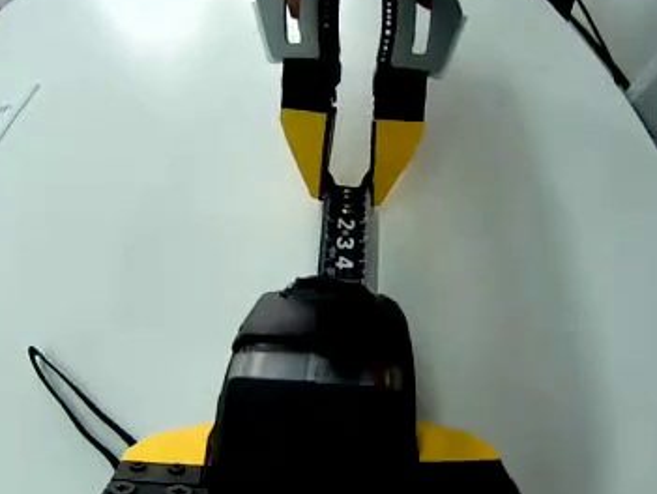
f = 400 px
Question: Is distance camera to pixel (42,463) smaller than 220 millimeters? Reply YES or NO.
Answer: YES.

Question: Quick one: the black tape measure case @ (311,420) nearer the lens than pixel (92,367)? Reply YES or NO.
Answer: YES.

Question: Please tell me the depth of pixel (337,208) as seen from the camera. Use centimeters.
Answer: The camera is 18.5 centimeters from pixel (337,208).

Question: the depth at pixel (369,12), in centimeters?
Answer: Close to 32.3 centimeters.

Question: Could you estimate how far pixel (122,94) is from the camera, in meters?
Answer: Close to 0.273 meters.

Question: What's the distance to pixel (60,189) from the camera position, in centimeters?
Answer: The camera is 22.0 centimeters from pixel (60,189).

